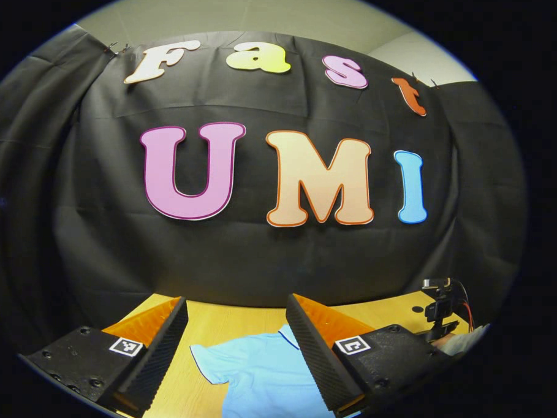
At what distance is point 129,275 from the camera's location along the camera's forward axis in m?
0.470

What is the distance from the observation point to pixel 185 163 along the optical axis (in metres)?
0.497

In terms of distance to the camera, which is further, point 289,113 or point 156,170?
point 289,113

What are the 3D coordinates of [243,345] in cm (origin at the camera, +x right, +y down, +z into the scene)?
(-6.1, 36.3, 35.0)

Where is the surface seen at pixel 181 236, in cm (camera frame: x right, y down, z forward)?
(-26.8, 8.9, 49.1)

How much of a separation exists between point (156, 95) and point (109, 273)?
2.469 feet

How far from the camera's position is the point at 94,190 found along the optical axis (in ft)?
1.439

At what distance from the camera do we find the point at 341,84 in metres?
0.603

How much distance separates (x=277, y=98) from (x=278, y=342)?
31.35 inches

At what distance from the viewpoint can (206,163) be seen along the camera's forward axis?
505 mm

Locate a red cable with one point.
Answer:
(470,314)

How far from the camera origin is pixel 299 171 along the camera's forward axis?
53.2 cm

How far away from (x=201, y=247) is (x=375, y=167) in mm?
598

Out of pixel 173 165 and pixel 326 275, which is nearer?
pixel 173 165

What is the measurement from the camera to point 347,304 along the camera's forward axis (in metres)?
0.572

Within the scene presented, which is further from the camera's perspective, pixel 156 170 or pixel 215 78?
pixel 215 78

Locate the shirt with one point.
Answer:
(262,379)

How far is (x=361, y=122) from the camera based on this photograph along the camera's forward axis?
1.931 feet

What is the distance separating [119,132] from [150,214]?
1.238ft
